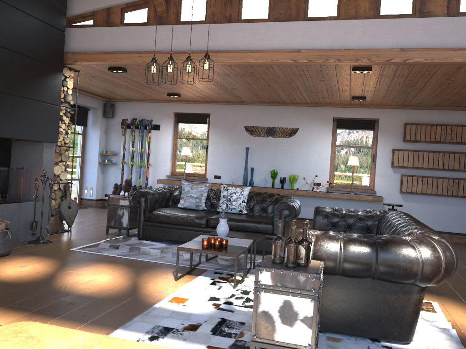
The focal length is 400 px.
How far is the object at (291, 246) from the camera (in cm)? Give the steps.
Edge pixels: (292, 220), (290, 268)
True size ≈ 30.9 cm
Size in the image = sqrt((292 - 290)^2 + (268 - 220)^2) = 48 px
Depth = focal length * true size / size in the image = 400 * 30.9 / 48 = 257.5 cm
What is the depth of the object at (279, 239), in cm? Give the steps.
Edge pixels: (280, 219), (277, 263)
True size ≈ 29.4 cm
Size in the image = sqrt((280 - 277)^2 + (263 - 219)^2) = 44 px
Depth = focal length * true size / size in the image = 400 * 29.4 / 44 = 267.3 cm
